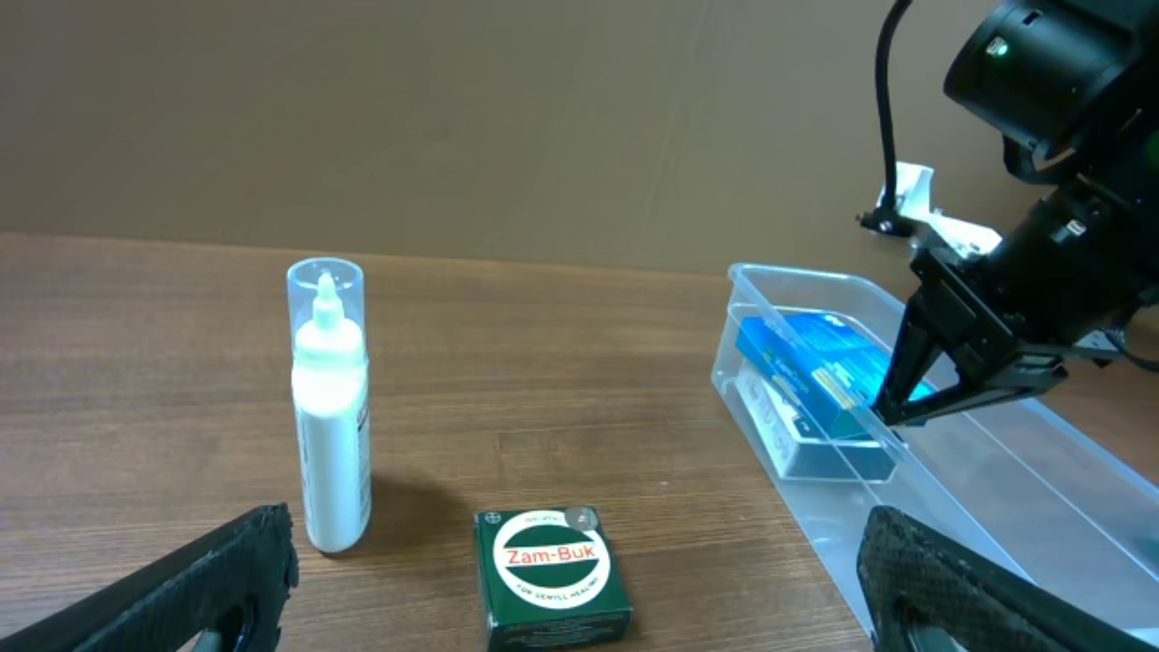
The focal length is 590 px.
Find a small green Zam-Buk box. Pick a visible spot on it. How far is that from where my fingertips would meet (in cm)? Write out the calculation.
Where the fingertips would meet: pixel (576, 536), depth ≈ 9.5 cm
Small green Zam-Buk box: pixel (556, 605), depth ≈ 25.6 cm
Ahead = object depth - fingertip depth = 25.6 - 9.5 = 16.1 cm
Right of the fingertips ≈ -1.0 cm
Down from the fingertips ≈ 8.8 cm
Distance = √(ahead² + right² + down²) = √(16.1² + (-1.0)² + 8.8²) = 18.4 cm
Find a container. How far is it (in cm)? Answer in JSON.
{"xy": [1004, 479], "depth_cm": 35.5}
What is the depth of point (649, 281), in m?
0.648
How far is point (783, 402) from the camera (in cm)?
38.3
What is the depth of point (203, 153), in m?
0.501
